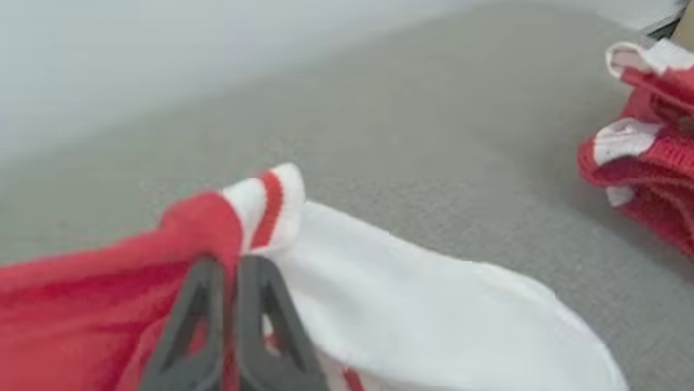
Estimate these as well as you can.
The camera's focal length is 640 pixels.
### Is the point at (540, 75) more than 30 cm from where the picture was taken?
yes

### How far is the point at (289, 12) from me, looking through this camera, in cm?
about 56.6 cm

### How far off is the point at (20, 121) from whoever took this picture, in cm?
about 42.4 cm

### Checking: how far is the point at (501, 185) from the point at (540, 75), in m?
about 0.143 m

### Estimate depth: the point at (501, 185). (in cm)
about 35.5 cm

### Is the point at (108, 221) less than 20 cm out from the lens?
no

